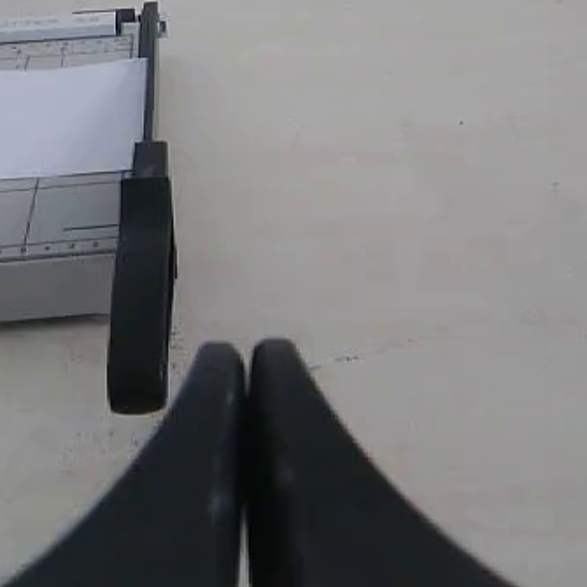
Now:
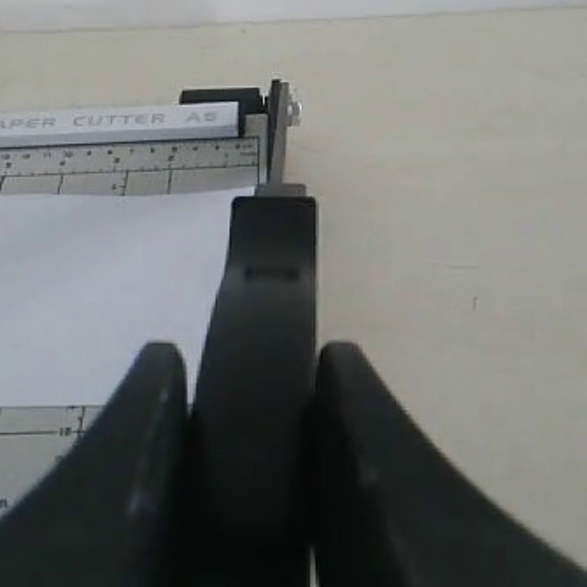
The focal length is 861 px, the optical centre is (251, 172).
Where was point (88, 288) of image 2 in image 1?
out of view
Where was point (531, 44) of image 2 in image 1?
out of view
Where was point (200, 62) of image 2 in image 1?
[90, 11]
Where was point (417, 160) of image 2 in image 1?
[260, 63]
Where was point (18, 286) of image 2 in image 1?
out of view
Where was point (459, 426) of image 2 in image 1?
[279, 205]
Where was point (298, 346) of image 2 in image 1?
on the gripper
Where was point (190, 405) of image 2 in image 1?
on the gripper
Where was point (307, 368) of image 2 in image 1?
on the gripper
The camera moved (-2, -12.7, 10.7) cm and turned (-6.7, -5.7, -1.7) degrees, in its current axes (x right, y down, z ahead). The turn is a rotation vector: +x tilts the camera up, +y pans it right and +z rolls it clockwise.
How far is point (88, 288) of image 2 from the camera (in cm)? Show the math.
Match in image 1: out of view, so can't triangulate
Estimated depth ≈ 34.1 cm
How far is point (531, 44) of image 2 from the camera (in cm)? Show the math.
Match in image 1: out of view, so can't triangulate
Estimated depth ≈ 50.2 cm
